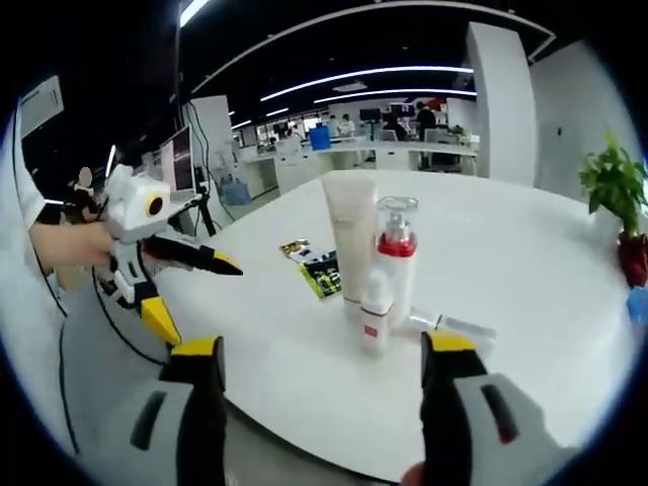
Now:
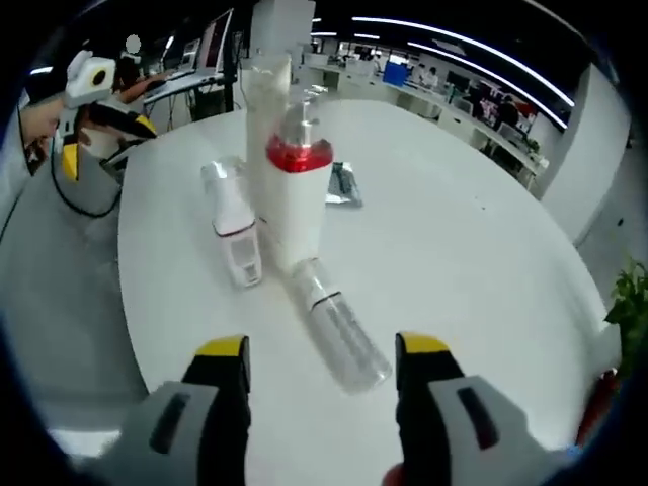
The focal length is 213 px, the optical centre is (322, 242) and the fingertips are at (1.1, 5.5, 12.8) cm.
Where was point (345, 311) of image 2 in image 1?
[452, 323]
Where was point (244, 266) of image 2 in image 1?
[387, 334]
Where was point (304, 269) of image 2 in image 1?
[409, 318]
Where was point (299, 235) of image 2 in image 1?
[407, 297]
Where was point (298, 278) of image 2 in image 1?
[408, 326]
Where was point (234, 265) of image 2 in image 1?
[385, 336]
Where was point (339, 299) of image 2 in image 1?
[444, 318]
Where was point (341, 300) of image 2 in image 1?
[446, 317]
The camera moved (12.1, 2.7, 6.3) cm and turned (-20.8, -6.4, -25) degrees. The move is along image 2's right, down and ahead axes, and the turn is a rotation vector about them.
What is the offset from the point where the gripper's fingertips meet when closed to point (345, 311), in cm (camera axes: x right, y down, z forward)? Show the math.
Match in image 1: (452, 323)
Lens distortion: too large to triangulate
Depth by eye ≈ 15.9 cm
Right of the camera ≈ 1.8 cm
Down from the camera ≈ 5.4 cm
From the fingertips = (right, down, depth) - fingertips = (1.8, 5.4, 15.9) - (1.1, 5.5, 12.8) = (0.7, -0.1, 3.1) cm
Between the fingers? no
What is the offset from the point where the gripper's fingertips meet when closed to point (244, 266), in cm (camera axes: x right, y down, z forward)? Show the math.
Match in image 1: (387, 334)
Lens distortion: small
Corrected for the turn = (387, 334) rotated by (20.8, 6.4, 25) degrees = (379, 277)
Parallax in x = 379 - 244 = 135 px
Pixels from centre = 379 - 322 = 57 px
Depth = (focal length * move right - pixels from centre * move ahead) / parallax = (213 * 12.1 - 57 * 6.3) / 135 = (2577.3 - 359.1) / 135 = 2218.2 / 135 = 16.4 cm
Right of the camera ≈ -6.3 cm
Down from the camera ≈ 2.0 cm
From the fingertips = (right, down, depth) - fingertips = (-6.3, 2.0, 16.4) - (1.1, 5.5, 12.8) = (-7.4, -3.5, 3.6) cm
Between the fingers? no
